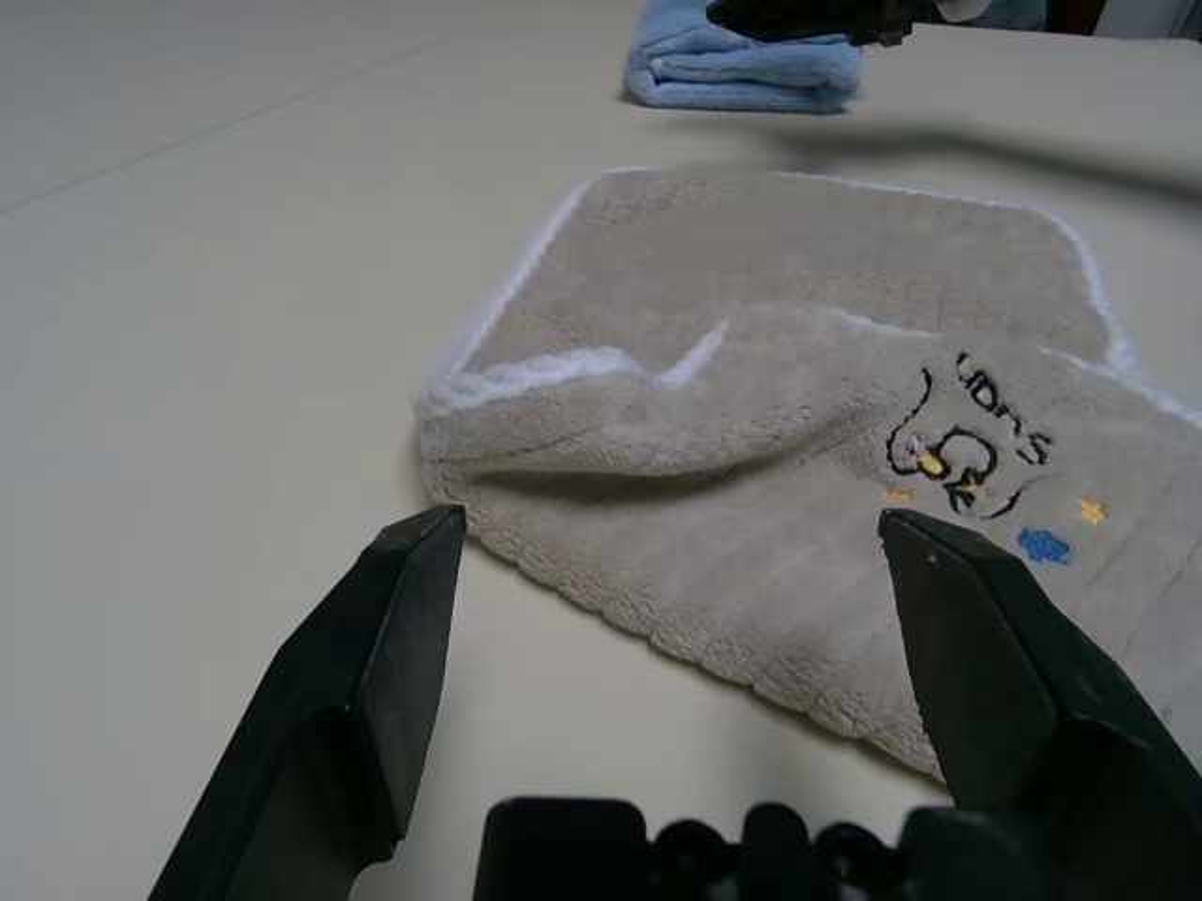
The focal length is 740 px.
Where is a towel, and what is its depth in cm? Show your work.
Position in the image: (690, 64)
Edge pixels: (631, 51), (859, 63)
Size in pixels = sqrt((859 - 631)^2 + (63 - 51)^2) = 228 px
Real size ≈ 14.8 cm
Distance = focal length * real size / size in pixels = 740 * 14.8 / 228 = 48.0 cm
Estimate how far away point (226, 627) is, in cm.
19.0
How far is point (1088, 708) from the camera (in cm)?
7.3
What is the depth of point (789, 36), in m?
0.365
